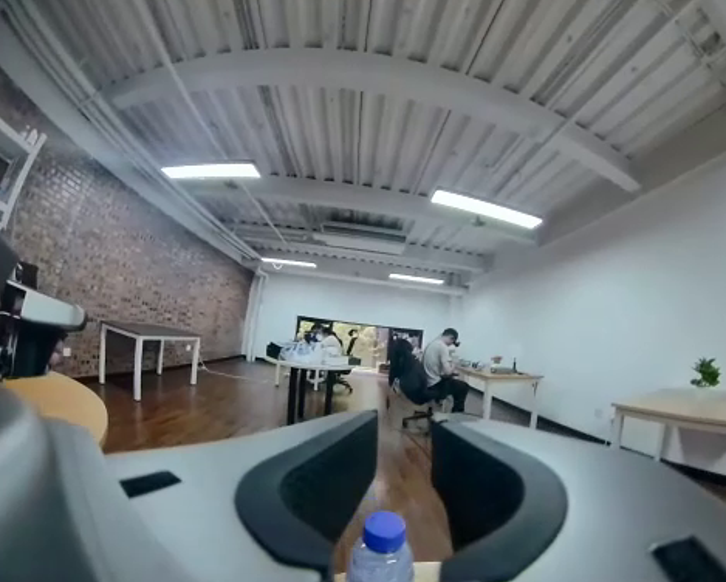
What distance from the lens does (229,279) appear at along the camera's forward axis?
5068mm

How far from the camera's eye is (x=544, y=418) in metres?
2.286

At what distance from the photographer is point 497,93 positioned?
1.187 metres

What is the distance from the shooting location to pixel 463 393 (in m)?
2.400

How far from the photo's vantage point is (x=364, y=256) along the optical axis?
16.749ft

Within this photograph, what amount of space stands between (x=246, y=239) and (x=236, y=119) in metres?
2.871

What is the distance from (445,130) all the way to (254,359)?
235.66 inches

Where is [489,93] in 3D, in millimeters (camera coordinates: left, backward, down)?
(-811, -1185, -1387)

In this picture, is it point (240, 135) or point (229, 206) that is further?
point (229, 206)

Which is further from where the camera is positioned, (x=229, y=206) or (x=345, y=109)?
(x=229, y=206)

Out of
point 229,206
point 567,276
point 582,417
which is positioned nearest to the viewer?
point 582,417

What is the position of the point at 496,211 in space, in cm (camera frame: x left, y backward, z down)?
(-121.8, -190.0, -76.3)

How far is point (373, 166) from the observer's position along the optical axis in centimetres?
246.0

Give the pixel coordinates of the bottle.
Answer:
[376,581]

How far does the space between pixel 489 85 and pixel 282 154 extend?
7.128 ft

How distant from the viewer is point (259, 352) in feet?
17.894

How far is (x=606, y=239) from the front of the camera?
5.473ft

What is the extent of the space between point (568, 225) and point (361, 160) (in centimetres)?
263.6
